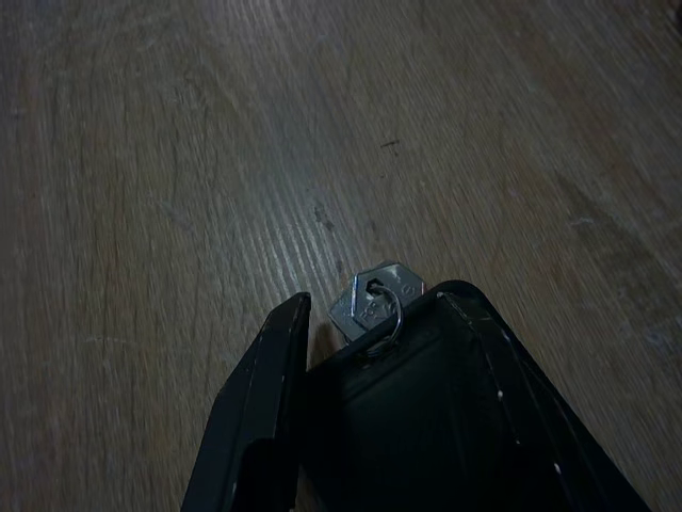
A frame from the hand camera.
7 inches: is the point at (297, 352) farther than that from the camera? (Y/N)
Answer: N
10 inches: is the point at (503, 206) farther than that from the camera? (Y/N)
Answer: N
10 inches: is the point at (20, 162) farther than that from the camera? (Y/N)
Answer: N
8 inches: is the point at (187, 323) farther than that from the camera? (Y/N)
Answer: N
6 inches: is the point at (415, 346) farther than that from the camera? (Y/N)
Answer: N
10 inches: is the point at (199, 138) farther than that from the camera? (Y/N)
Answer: N
